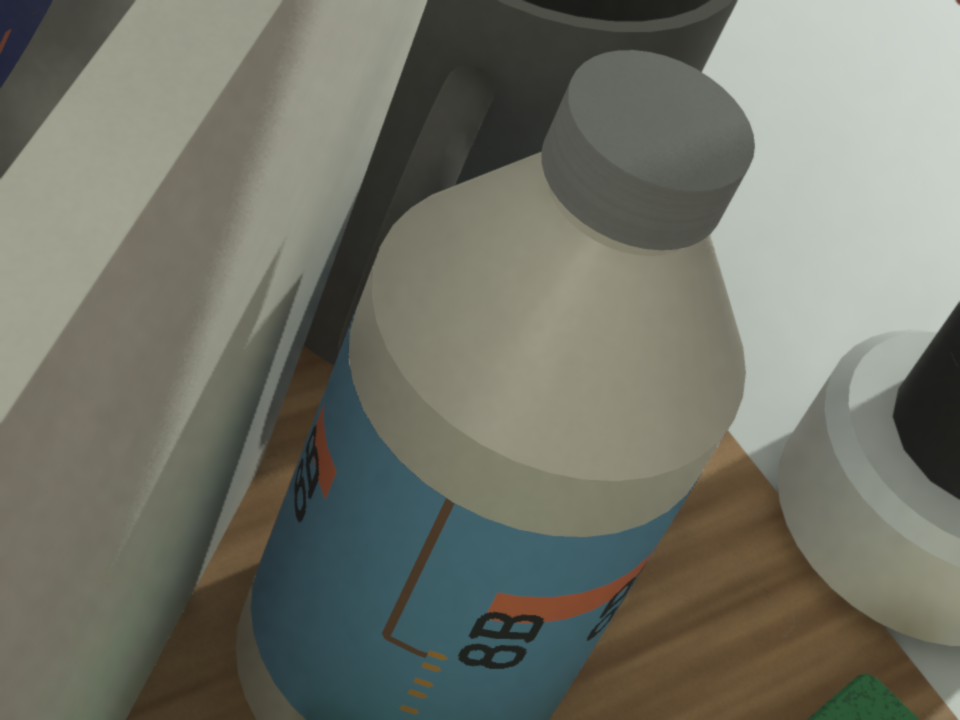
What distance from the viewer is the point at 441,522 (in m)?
0.342

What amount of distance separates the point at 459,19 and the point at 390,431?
0.098 metres

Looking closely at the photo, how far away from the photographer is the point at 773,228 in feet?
1.810

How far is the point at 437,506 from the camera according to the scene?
1.117 ft

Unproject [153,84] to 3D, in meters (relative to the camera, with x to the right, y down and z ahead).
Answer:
(-0.030, -0.026, 0.194)

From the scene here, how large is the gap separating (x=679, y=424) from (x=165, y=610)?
0.107 meters

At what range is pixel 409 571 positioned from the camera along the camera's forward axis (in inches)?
13.93

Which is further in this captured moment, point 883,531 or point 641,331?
point 883,531

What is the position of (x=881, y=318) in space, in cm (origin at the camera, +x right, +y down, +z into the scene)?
(10.4, -1.1, 54.1)

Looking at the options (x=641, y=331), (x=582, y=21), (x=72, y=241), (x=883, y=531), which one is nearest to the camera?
(x=72, y=241)

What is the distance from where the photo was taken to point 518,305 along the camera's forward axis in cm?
32.3

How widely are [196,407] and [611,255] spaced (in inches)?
2.76

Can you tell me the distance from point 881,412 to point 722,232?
0.308 ft

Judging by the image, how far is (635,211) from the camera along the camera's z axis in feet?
1.015

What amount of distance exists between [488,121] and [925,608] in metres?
0.148

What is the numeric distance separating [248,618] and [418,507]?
0.262 ft

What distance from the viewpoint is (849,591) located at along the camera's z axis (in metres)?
0.467

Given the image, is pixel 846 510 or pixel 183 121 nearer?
pixel 183 121

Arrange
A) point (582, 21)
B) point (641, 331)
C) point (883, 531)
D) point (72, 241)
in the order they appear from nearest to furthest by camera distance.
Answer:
point (72, 241) < point (641, 331) < point (582, 21) < point (883, 531)

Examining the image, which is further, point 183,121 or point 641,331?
point 641,331

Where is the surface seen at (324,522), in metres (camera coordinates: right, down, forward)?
(-0.027, 0.028, 0.366)

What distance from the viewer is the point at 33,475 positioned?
18.9 cm

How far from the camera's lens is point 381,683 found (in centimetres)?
37.7
